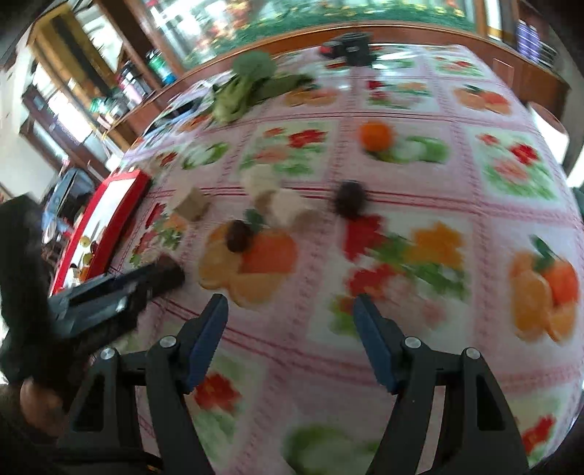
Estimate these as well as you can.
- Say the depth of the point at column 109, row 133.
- About 141.0 cm.
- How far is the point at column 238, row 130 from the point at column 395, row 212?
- About 23.2 cm.
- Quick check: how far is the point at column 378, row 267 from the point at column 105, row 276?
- About 22.8 cm.
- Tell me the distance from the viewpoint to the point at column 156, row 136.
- About 42.0 cm.
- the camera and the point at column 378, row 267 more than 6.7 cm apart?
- Yes.
